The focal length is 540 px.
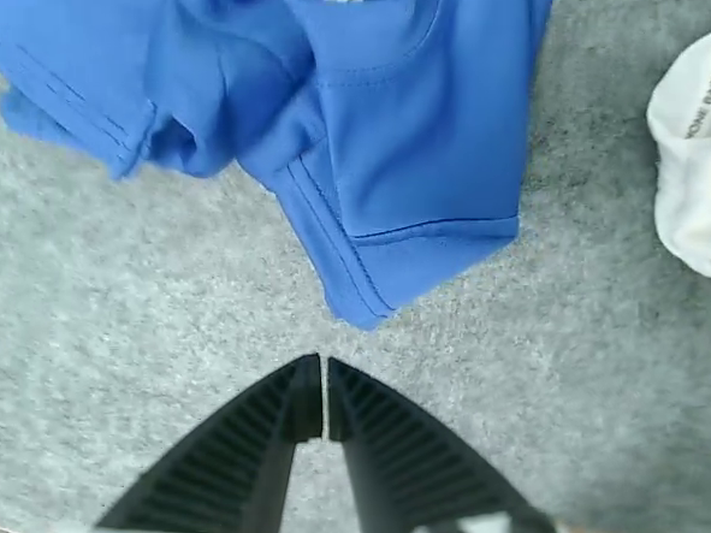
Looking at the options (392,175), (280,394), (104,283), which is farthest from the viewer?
(104,283)

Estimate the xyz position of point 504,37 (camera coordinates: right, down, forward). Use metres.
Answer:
(0.051, -0.078, 0.189)

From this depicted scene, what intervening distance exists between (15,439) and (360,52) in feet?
0.857

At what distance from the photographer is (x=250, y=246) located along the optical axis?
9.69 inches

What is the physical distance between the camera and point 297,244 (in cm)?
24.4

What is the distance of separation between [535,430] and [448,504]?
7.00 inches

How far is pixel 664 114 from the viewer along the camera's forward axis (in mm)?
212

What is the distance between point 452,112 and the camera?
18.9cm

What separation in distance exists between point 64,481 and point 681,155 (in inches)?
12.72

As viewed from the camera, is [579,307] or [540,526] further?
[579,307]

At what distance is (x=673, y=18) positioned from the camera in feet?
0.688

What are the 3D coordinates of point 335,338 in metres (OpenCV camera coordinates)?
(-0.009, 0.033, 0.250)

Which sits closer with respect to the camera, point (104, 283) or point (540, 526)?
point (540, 526)

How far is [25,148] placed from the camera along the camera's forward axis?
249 mm

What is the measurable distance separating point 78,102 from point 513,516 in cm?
22.5

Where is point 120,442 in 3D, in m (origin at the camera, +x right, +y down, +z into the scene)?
(-0.118, 0.089, 0.272)

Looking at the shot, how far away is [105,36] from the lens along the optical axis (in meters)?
0.214

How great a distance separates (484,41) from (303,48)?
0.062m

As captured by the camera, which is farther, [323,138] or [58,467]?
[58,467]

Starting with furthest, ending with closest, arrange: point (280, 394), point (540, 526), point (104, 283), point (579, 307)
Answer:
point (104, 283), point (579, 307), point (280, 394), point (540, 526)

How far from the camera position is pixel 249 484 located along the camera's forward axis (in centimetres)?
8.9

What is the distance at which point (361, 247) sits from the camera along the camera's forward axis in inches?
8.44

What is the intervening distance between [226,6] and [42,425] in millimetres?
224
